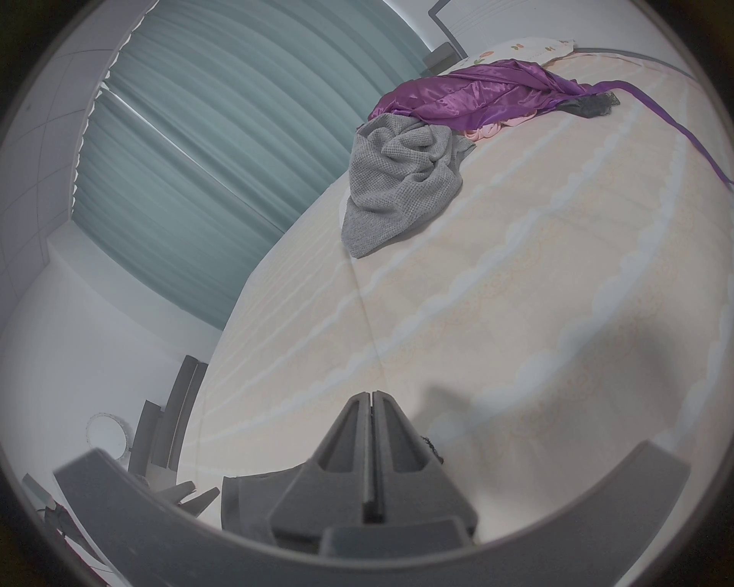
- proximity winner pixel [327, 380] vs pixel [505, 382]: pixel [505, 382]
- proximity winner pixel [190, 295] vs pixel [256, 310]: pixel [256, 310]
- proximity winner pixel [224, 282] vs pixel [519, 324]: pixel [519, 324]
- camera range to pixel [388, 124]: 8.2 in
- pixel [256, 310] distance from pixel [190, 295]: 77.2 in
